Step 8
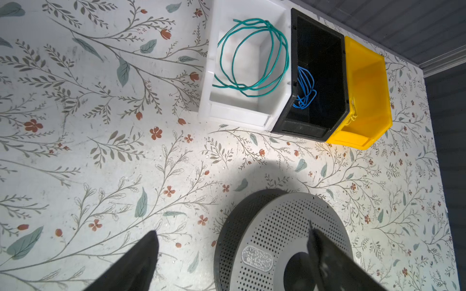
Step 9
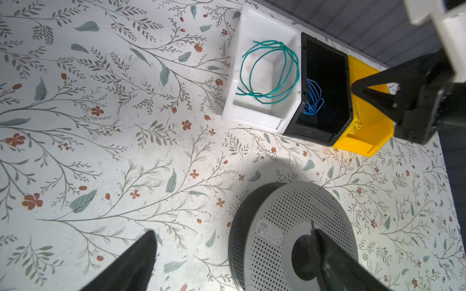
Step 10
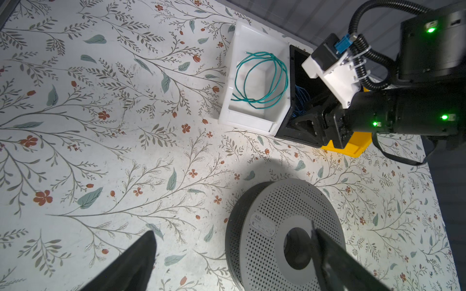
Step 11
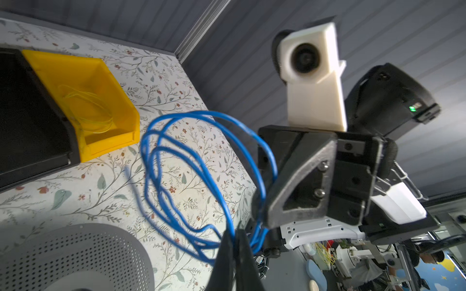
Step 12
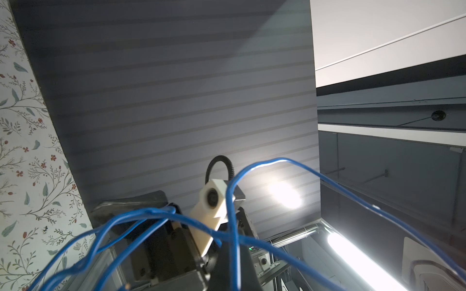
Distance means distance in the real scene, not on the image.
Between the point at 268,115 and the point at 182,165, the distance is forty centimetres.
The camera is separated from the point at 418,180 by two hundred centimetres.
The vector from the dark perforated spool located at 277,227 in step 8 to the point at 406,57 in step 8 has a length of seventy-eight centimetres.
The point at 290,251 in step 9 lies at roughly twenty-three centimetres from the camera.
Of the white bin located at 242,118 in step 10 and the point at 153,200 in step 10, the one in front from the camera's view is the point at 153,200 in step 10.
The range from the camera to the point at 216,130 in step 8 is twenty-seven centimetres.
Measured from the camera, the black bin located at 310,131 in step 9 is thirty-one centimetres away.
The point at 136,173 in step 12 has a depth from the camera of fifty-nine centimetres.
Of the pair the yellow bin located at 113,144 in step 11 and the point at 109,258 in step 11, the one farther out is the yellow bin located at 113,144 in step 11.
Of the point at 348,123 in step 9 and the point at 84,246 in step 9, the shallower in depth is the point at 84,246 in step 9.
